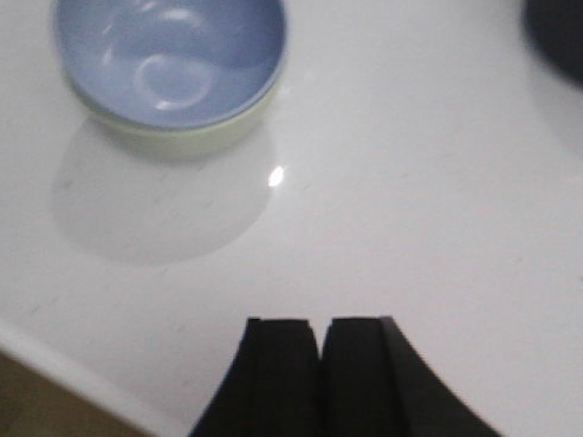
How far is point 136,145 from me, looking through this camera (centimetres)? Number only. 35.3
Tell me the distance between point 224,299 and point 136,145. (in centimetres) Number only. 10.6
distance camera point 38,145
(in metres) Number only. 0.379
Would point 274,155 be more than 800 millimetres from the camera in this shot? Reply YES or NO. NO
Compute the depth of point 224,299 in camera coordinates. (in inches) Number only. 13.3
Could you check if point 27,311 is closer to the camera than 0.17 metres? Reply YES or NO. NO
